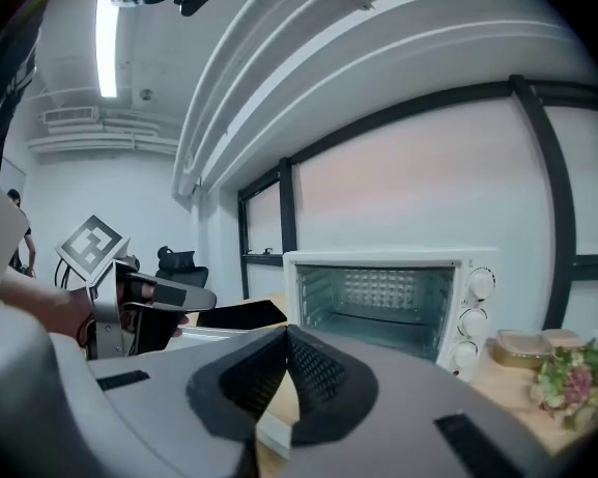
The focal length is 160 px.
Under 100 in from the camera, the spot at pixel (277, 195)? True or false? true
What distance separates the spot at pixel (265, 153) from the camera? 47.0 in
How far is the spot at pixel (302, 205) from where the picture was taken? 49.6 in
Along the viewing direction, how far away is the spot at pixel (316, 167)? 45.1 in
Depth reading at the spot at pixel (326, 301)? 19.2 in
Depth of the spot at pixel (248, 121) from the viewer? 40.3 in
